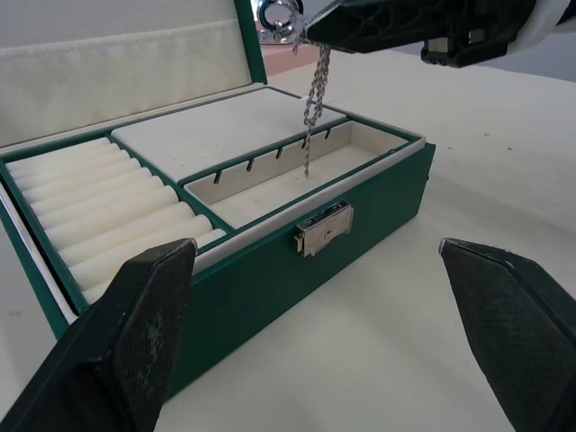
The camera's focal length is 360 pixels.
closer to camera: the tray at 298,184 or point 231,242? point 231,242
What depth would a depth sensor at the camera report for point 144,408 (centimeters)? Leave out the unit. 6.5
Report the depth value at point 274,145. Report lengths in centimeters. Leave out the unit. 22.8
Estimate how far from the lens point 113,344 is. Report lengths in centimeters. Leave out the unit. 5.7
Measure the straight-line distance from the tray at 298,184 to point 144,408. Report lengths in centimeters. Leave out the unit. 16.8
